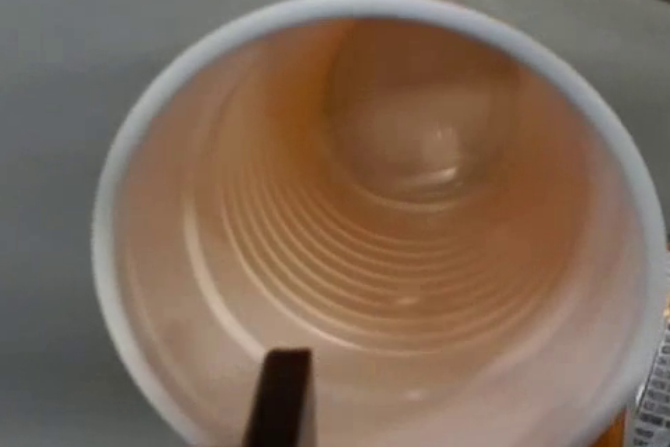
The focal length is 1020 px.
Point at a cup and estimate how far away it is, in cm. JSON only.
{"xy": [378, 203], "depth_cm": 27.9}
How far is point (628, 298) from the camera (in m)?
0.172
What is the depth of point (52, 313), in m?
0.313
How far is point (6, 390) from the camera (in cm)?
32.7
